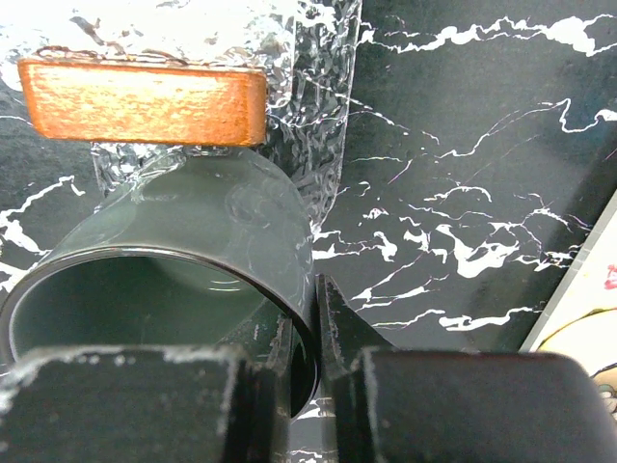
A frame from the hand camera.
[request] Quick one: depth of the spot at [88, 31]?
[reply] 9.3 cm
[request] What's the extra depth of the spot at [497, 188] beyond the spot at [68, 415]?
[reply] 18.1 cm
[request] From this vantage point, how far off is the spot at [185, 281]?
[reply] 17.0 cm
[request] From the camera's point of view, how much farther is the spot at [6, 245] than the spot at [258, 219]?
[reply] 7.9 cm
